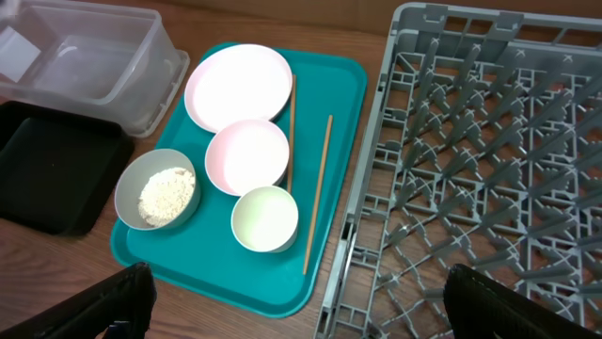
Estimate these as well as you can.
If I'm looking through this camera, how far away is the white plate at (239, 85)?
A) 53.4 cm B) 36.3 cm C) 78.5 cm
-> A) 53.4 cm
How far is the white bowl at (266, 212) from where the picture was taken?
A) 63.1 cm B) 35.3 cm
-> B) 35.3 cm
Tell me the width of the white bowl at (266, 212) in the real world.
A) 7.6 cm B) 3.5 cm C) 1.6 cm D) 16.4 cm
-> A) 7.6 cm
